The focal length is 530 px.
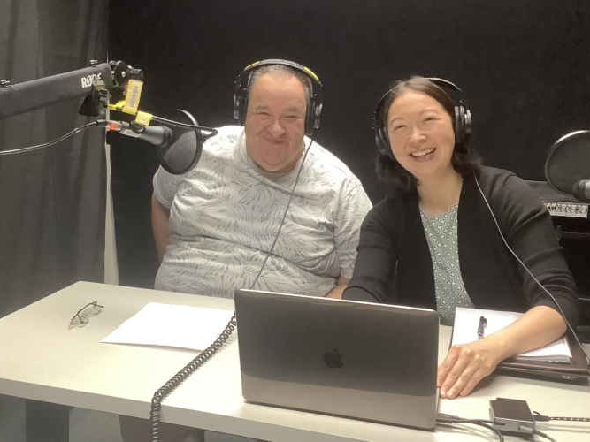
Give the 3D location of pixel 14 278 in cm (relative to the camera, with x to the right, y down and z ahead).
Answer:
(-103, 21, 197)

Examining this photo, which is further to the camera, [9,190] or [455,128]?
[9,190]

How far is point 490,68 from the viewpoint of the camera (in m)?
2.13

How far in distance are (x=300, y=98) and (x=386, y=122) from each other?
0.34m

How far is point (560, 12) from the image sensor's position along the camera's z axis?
6.66ft

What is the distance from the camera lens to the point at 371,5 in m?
2.22

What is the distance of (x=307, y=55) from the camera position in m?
2.33

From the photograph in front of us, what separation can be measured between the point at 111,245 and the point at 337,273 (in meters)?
1.38

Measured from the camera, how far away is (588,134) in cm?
101

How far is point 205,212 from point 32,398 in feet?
2.96

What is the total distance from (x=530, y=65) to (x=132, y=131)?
1633 mm

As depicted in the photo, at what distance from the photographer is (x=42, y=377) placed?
1.09 meters

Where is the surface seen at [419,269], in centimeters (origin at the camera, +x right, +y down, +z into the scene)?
(38, 15, 158)

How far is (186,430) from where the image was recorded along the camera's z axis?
1.17 meters

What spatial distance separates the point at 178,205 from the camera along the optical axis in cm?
190

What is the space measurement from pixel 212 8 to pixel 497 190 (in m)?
1.61

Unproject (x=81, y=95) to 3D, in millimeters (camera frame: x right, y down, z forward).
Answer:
(-457, -271, 1146)

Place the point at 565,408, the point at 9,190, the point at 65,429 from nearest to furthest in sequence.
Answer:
1. the point at 565,408
2. the point at 65,429
3. the point at 9,190

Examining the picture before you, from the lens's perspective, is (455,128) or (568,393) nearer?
(568,393)

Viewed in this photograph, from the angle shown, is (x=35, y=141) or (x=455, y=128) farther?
(x=35, y=141)

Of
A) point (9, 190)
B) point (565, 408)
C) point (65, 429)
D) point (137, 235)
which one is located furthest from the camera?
point (137, 235)

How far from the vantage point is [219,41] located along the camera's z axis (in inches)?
96.2

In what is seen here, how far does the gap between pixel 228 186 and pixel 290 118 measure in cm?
33
